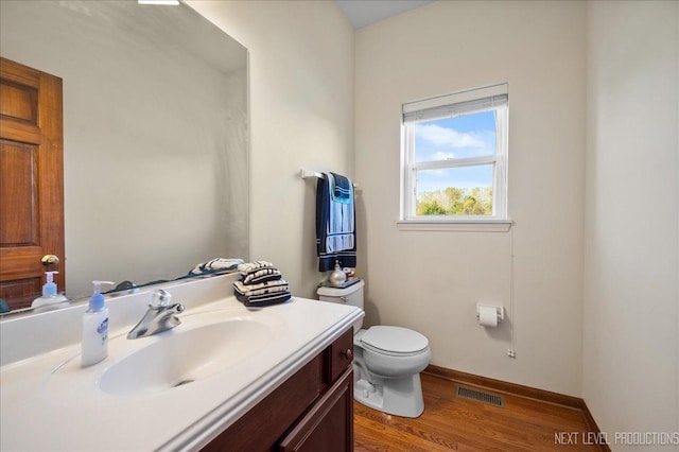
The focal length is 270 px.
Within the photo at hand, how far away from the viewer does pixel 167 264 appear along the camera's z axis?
0.95 m

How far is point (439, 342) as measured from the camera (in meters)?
1.93

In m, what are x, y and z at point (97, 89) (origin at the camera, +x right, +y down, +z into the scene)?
(-0.69, -0.39, 0.77)

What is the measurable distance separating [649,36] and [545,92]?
68cm

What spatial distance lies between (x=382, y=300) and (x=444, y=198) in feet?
3.00

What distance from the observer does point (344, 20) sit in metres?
2.06

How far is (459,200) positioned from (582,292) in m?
0.88

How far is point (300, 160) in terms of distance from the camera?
1609 mm

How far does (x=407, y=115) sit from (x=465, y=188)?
70cm

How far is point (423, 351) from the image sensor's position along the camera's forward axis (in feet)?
5.02

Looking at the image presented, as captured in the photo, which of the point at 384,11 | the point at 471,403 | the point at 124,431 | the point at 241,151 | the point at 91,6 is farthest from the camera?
the point at 384,11

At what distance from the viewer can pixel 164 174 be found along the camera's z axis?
3.12 feet

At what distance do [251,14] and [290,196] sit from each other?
0.88m

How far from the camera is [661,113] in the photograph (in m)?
0.93

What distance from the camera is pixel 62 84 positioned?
71 centimetres

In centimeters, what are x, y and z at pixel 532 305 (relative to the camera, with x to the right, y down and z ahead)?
(120, 49, 168)

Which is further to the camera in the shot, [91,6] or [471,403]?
[471,403]

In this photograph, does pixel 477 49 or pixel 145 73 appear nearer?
pixel 145 73

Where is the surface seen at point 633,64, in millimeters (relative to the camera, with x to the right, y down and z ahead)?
(1176, -646, 1080)

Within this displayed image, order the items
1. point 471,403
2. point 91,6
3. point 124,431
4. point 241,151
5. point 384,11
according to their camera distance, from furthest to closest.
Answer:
point 384,11
point 471,403
point 241,151
point 91,6
point 124,431

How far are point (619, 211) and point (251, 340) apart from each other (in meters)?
1.60

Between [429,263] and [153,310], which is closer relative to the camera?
[153,310]

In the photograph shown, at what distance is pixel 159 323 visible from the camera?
0.76 meters
